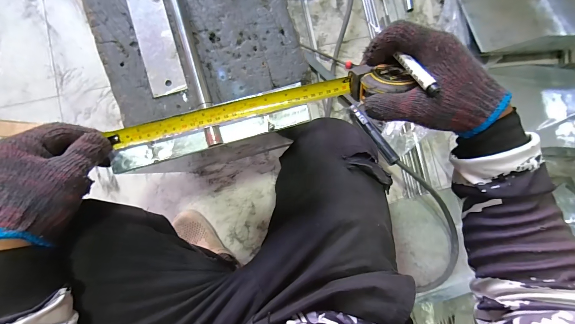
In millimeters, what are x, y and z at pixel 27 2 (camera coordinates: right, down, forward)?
(-708, -433, 720)

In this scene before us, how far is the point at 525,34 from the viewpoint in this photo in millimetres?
752

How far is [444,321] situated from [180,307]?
71.8cm

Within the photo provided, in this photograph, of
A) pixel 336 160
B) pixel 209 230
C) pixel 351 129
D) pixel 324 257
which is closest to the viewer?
pixel 324 257

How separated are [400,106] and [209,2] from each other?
0.922 feet

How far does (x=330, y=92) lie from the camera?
0.33 meters

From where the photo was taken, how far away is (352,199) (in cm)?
41.2

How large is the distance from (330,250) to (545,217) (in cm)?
23.3

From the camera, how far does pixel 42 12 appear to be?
28.38 inches

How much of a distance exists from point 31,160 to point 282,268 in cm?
30.3

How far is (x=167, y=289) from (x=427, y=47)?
411 millimetres

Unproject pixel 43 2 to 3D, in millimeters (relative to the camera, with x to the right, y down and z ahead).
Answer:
(-668, -436, 724)

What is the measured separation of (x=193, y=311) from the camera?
13.59 inches

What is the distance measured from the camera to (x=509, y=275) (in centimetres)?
26.9

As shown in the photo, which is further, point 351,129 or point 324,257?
point 351,129

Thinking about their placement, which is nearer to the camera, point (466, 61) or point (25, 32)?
point (466, 61)

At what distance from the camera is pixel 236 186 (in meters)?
0.73

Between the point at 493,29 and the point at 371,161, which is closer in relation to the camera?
the point at 371,161

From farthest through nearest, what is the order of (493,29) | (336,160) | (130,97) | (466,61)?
(493,29) → (336,160) → (130,97) → (466,61)

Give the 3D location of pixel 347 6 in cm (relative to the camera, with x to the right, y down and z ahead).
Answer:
(17.5, -45.1, 77.0)

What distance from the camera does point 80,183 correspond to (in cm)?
26.5

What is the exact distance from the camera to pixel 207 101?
1.080 ft

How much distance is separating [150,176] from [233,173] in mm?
219
